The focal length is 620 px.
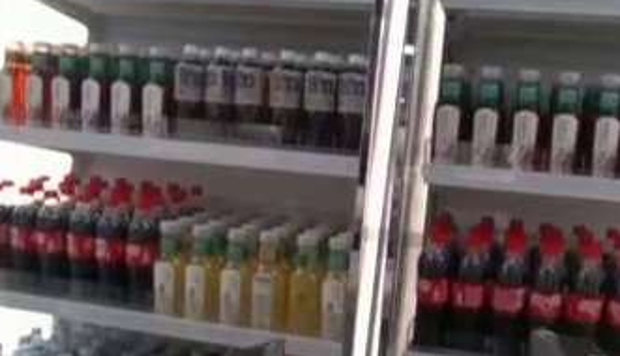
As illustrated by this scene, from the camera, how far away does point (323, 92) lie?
4.144ft

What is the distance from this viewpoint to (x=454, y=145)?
1173 mm

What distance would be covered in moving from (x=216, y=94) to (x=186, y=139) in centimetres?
11.1

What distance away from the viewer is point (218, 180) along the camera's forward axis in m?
1.64

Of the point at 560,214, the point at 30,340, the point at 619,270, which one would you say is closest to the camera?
the point at 619,270

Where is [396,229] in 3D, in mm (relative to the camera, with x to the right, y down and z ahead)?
(159, 94, 1120)

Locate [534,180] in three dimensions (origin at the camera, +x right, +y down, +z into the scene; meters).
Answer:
(0.411, 0.004, 1.094)

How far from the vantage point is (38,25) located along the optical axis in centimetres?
213.4

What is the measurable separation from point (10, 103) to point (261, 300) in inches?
28.86

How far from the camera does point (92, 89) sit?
1.42 meters

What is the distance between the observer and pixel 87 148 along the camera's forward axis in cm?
139.7

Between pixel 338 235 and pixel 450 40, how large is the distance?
50.3 centimetres

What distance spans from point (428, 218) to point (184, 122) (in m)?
0.57

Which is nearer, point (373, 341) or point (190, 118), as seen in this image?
point (373, 341)

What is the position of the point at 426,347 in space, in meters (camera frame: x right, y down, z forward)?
(0.220, 0.320, 1.143)

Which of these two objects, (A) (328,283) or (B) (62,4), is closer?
(A) (328,283)

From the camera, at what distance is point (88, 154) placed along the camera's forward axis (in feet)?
5.87

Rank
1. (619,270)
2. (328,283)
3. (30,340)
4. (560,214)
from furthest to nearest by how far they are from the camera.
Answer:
(30,340)
(560,214)
(328,283)
(619,270)

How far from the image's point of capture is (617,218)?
53.15 inches

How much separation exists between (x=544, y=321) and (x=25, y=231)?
1101mm

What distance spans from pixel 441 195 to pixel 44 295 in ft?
2.96

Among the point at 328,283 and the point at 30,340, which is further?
the point at 30,340

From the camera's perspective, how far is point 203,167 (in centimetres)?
165.2
